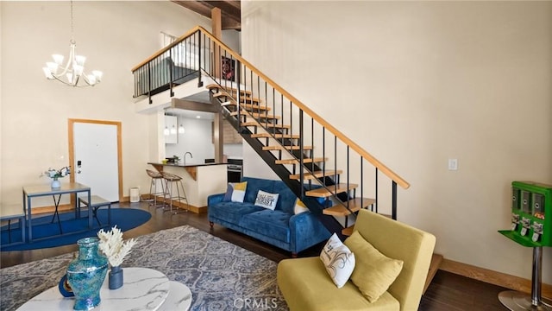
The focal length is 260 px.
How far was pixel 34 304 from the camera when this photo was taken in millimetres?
1651

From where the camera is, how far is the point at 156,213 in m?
5.39

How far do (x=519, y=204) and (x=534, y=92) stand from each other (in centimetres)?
103

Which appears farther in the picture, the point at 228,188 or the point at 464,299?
the point at 228,188

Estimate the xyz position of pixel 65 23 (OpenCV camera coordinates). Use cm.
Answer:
(-463, -290, 582)

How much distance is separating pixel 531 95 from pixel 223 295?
3373 millimetres

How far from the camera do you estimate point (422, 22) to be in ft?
9.93

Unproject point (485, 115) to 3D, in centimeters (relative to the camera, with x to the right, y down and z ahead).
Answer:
(212, -41, 267)

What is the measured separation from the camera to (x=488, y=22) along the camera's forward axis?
2.64m

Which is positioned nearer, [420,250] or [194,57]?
[420,250]

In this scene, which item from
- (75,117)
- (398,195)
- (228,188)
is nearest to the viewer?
(398,195)

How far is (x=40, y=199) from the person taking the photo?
5.60 m

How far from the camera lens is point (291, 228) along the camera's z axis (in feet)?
10.2

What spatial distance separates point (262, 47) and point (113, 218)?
4.30 meters

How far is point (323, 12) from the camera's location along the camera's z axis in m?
3.96

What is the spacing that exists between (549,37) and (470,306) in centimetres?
248

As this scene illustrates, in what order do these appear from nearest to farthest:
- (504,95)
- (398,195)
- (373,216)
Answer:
(373,216) < (504,95) < (398,195)

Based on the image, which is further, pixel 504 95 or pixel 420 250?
pixel 504 95

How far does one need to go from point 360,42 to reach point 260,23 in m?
2.20

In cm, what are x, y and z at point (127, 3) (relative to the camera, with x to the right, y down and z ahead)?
(-380, -389, 675)

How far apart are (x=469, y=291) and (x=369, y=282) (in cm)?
154

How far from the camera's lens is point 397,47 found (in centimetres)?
323

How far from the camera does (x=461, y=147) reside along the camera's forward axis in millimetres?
2805
